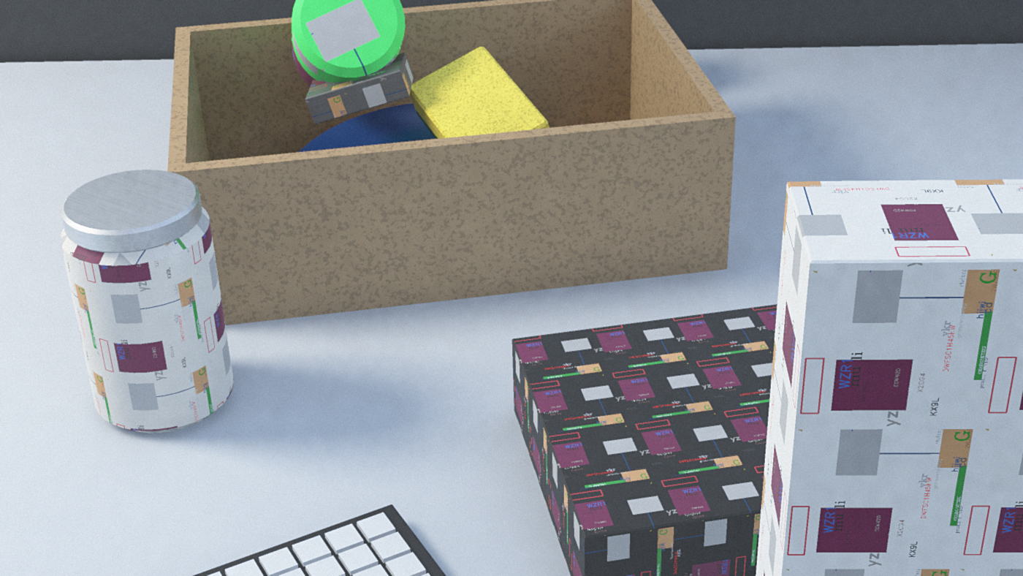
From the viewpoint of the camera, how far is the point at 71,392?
0.960 metres

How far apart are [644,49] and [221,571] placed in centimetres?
59.5

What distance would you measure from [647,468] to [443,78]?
42.3 centimetres

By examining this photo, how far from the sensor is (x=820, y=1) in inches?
55.37

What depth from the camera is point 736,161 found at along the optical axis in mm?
1220

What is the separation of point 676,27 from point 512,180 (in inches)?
18.85

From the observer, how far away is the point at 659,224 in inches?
41.06

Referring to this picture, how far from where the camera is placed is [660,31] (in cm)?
114.7

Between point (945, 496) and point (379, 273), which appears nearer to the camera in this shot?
point (945, 496)

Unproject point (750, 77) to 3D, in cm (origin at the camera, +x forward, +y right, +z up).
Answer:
(136.5, 22.0, 19.3)

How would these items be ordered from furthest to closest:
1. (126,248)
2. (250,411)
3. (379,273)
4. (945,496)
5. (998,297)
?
(379,273) > (250,411) > (126,248) > (945,496) > (998,297)

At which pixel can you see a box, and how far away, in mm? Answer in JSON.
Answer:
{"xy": [359, 91], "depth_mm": 1084}

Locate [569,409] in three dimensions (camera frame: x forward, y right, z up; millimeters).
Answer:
(838, 33, -69)

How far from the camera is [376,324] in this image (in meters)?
1.021

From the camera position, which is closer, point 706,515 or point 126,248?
point 706,515

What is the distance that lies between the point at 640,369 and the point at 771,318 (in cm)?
9.9

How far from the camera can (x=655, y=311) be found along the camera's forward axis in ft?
3.365

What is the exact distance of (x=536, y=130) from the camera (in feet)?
3.280
